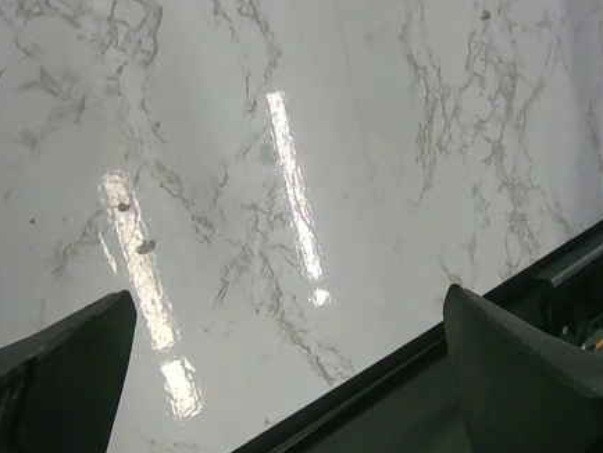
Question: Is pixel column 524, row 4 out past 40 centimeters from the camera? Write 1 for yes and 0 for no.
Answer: 1

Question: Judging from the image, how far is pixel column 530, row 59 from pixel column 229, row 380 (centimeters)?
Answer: It comes to 38.6 centimeters.

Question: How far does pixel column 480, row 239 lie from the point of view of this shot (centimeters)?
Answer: Its depth is about 46.5 centimeters.

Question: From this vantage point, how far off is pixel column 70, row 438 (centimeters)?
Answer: Depth: 10.5 centimeters.

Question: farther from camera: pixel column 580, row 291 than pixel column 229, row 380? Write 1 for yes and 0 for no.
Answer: 1

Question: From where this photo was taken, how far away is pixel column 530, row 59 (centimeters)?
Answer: 49.3 centimeters from the camera.

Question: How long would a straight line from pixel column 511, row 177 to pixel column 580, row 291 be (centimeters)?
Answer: About 15.9 centimeters apart.

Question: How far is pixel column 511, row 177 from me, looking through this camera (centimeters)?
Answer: I'd say 48.7 centimeters.

